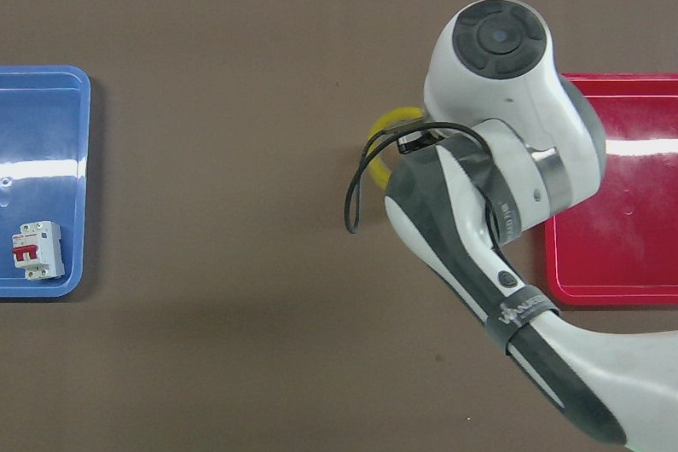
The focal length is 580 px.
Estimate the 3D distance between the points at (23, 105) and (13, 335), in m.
0.340
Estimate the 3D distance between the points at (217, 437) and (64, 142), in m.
0.480
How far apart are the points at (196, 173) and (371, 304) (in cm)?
32.1
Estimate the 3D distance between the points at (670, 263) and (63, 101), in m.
0.922
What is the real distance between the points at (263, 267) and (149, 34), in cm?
39.4
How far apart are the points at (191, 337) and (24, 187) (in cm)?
32.8
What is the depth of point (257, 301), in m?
0.845
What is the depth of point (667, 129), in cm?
86.9
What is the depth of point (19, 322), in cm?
83.7
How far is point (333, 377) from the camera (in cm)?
83.5
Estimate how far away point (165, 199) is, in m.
0.859
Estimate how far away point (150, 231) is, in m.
0.852
